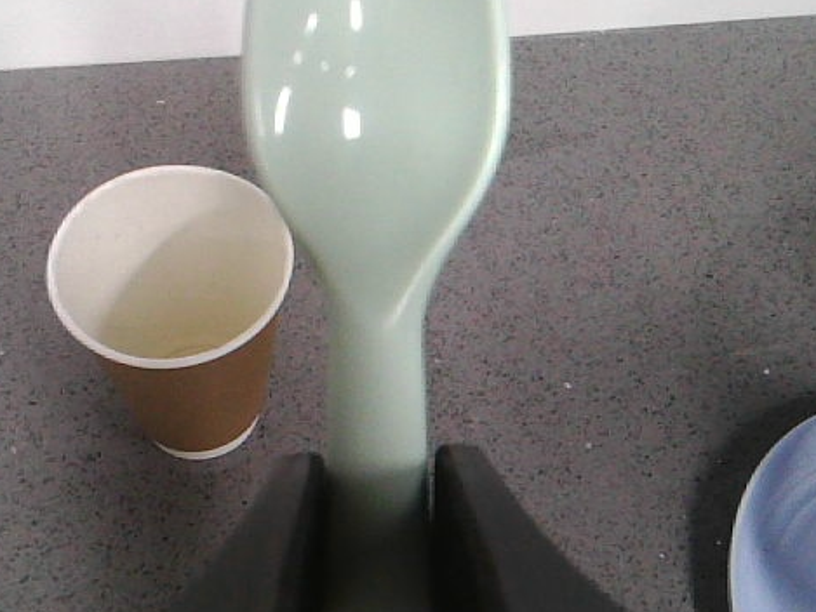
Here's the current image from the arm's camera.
Suppose the cup gets bumped rightward in the photo. Does that move it toward the centre? Answer in JSON.
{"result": "yes"}
Facing the same way as the lens, would the cup be off to your right or left? Answer in JSON.
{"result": "left"}
